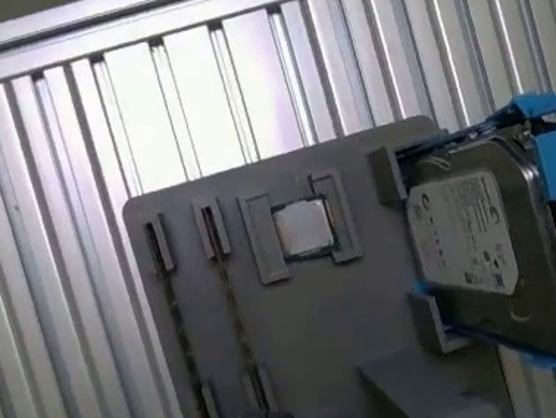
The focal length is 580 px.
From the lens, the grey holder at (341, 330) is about 37.2 cm away.
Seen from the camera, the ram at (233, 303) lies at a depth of 36.1 cm.
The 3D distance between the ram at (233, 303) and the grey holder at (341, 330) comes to 7.2 cm.
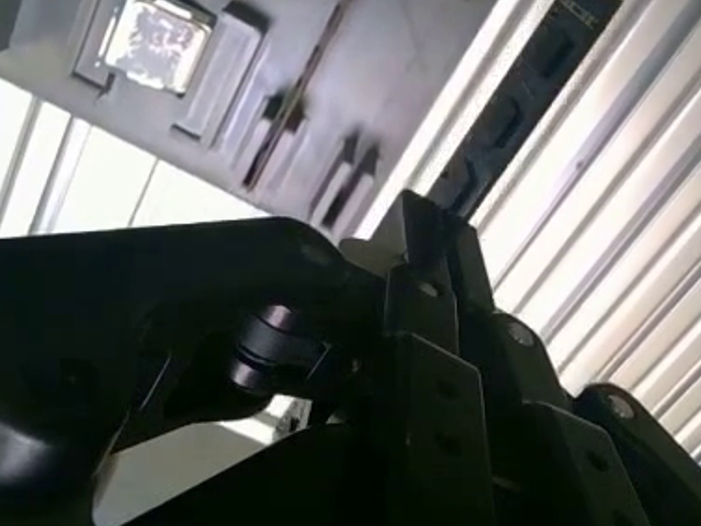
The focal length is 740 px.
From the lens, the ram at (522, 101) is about 13.9 cm away.
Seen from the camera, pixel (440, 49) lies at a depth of 29.0 cm.
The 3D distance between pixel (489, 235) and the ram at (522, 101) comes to 20.0 cm.
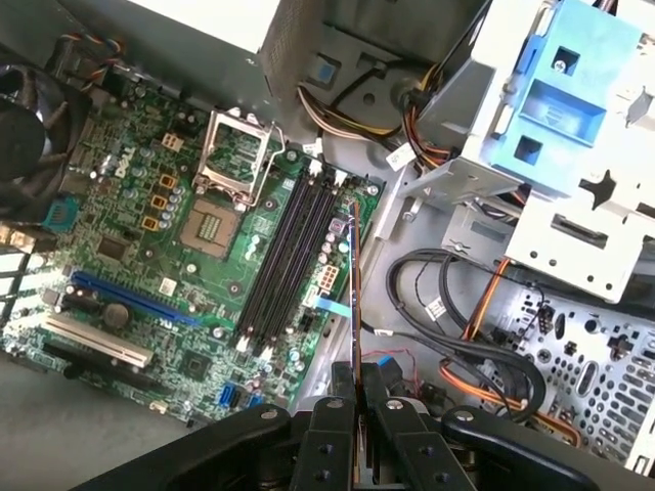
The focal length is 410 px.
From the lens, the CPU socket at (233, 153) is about 32.9 cm away.
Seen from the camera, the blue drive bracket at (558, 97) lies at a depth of 18.4 cm.
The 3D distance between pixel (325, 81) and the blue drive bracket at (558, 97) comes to 20.0 cm.
